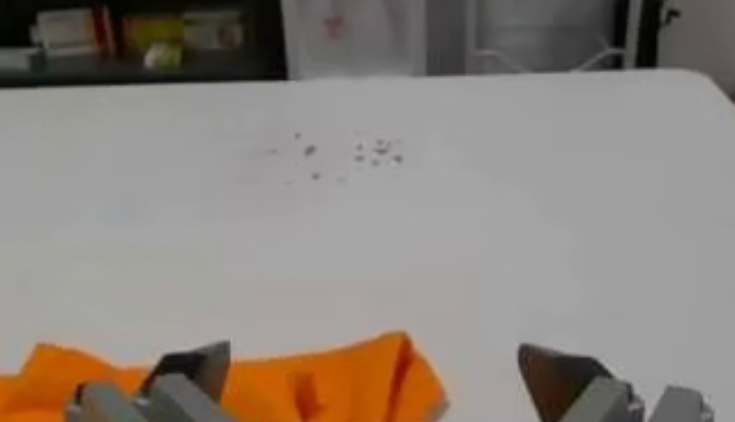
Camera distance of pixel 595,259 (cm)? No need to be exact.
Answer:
44cm.
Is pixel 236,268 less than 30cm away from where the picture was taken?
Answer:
Nope.
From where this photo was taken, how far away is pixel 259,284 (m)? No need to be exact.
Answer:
About 0.44m.
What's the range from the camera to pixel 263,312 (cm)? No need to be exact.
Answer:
Estimated at 42cm.
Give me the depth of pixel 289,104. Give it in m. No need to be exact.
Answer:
That's 0.67m.
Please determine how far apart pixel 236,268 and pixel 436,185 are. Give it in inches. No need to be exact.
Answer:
Around 6in.
